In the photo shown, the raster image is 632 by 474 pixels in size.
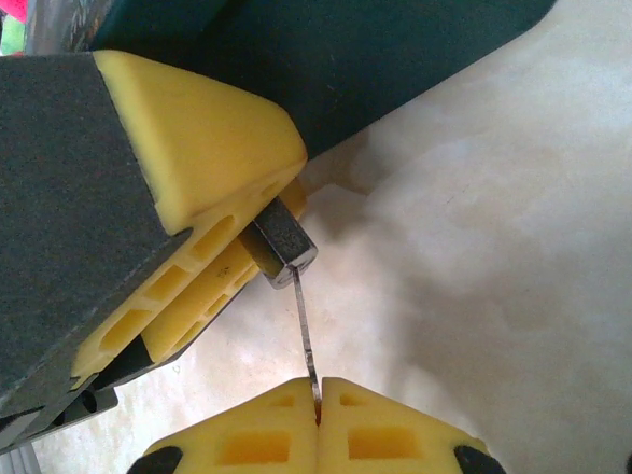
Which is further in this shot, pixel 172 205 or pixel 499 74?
pixel 499 74

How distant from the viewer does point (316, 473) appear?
58 mm

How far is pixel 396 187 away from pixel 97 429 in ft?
0.876

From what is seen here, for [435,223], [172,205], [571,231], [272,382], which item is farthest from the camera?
[272,382]

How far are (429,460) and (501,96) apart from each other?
8.0cm

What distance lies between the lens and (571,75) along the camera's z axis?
0.088 meters

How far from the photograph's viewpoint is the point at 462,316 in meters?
0.099

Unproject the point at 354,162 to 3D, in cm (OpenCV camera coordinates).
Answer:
(1.2, -2.3, 13.1)

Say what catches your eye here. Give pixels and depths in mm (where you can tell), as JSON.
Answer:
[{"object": "key", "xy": [305, 334]}, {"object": "padlock", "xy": [289, 253], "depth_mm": 93}]

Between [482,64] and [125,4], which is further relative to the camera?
[482,64]

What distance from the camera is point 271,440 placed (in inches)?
2.77

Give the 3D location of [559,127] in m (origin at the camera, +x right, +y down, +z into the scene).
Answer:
(0.051, -0.023, 0.088)

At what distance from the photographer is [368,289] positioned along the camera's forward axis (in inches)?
4.75

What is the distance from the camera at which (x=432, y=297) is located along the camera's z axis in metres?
0.106

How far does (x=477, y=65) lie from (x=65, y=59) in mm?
89

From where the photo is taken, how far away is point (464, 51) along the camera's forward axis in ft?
0.326

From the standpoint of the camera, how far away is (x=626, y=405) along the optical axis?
74 mm
